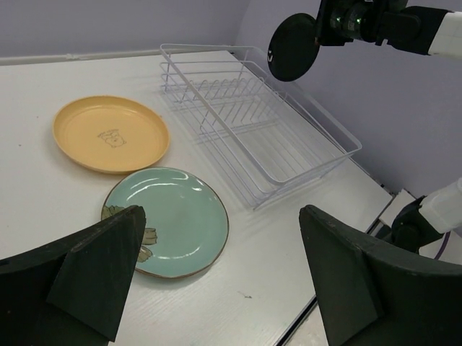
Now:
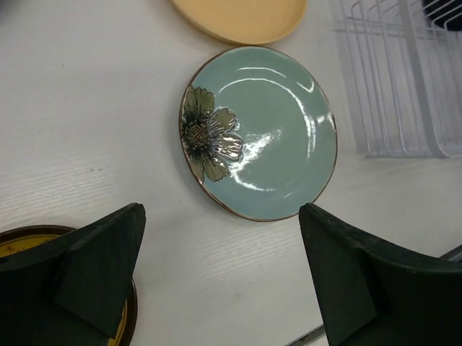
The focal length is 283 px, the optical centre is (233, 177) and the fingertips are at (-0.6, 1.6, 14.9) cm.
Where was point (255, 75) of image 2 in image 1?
[148, 184]
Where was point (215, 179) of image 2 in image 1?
[142, 260]
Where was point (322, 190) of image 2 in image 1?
[225, 241]
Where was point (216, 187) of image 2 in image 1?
[144, 265]
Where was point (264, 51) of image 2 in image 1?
[150, 170]
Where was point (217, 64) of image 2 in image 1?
[120, 188]
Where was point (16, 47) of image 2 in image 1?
out of view
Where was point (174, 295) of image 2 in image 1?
out of view
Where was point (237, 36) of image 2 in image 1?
[129, 167]
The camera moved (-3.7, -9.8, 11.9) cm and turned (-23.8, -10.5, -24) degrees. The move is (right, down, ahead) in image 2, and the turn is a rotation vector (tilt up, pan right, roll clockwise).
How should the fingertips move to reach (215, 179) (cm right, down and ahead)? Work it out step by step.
In image 1: (142, 260)
Lens distortion: small
Without the rotation = (142, 260) rotated by (23.8, 10.5, 24) degrees = (196, 111)
Disparity in y = 111 − 179 = -68 px
Pixels from centre = 111 − 177 = -66 px
Depth = (focal length × move down − pixels from centre × move ahead) / disparity = (283 × (-9.8) − (-66) × 11.9) / (-68) = (-2773.4 − (-785.4)) / (-68) = -1988 / (-68) = 29.2 cm
Right of the camera = (x − centre x) × depth / focal length = (215 − 233) × 29.2 / 283 = -1.9 cm
Down from the camera = (y − centre y) × depth / focal length = (179 − 177) × 29.2 / 283 = 0.2 cm
From the fingertips = (right, down, depth) − fingertips = (-1.9, 0.2, 29.2) − (-0.6, 1.6, 14.9) = (-1.3, -1.4, 14.3) cm
Between the fingers? no
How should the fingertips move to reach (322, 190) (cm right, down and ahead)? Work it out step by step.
In image 1: (225, 241)
Lens distortion: small
Without the rotation = (225, 241) rotated by (23.8, 10.5, 24) degrees = (276, 127)
Disparity in y = 127 − 190 = -63 px
Pixels from centre = 127 − 177 = -50 px
Depth = (focal length × move down − pixels from centre × move ahead) / disparity = (283 × (-9.8) − (-50) × 11.9) / (-63) = (-2773.4 − (-595)) / (-63) = -2178.4 / (-63) = 34.6 cm
Right of the camera = (x − centre x) × depth / focal length = (322 − 233) × 34.6 / 283 = 10.9 cm
Down from the camera = (y − centre y) × depth / focal length = (190 − 177) × 34.6 / 283 = 1.6 cm
From the fingertips = (right, down, depth) − fingertips = (10.9, 1.6, 34.6) − (-0.6, 1.6, 14.9) = (11.5, 0.0, 19.7) cm
Between the fingers? no
